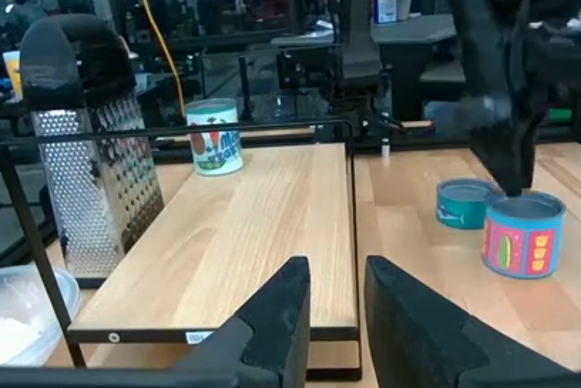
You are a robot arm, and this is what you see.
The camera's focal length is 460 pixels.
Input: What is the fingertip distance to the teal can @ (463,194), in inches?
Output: ~16.8 inches.
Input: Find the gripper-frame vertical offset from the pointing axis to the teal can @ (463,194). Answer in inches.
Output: 4.6 inches down.
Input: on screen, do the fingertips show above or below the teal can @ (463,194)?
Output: Below.
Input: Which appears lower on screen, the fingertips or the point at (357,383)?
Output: The point at (357,383).
